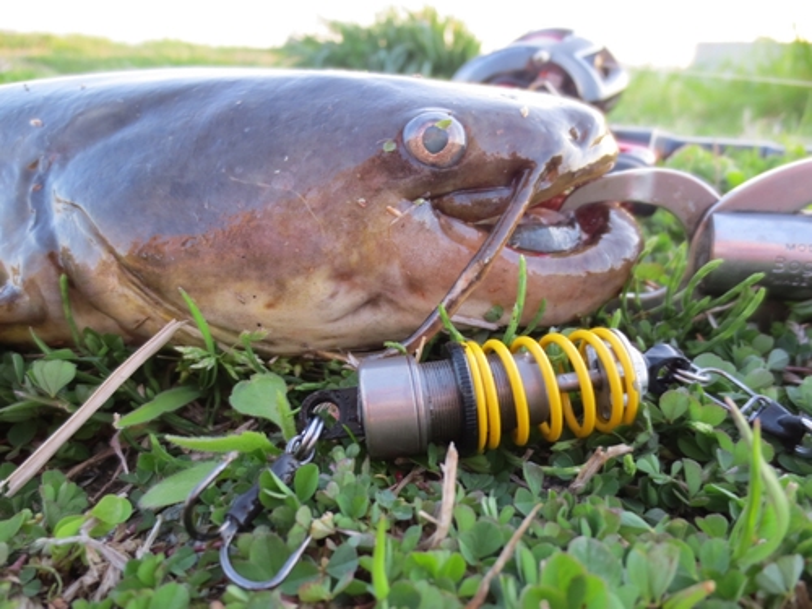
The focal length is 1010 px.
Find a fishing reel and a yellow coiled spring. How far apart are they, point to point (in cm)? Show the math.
Fishing reel: pixel (552, 67), depth ~ 40.1 cm
Yellow coiled spring: pixel (554, 393), depth ~ 19.9 cm
Gap across the image ~ 11.5 cm
Depth gap = 40.1 - 19.9 = 20.2 cm
Distance = sqrt(gap across the image**2 + depth gap**2) = sqrt(11.5**2 + 20.2**2) = 23.2 cm
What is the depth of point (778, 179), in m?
0.249
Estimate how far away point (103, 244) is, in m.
0.228
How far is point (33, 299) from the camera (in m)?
0.235
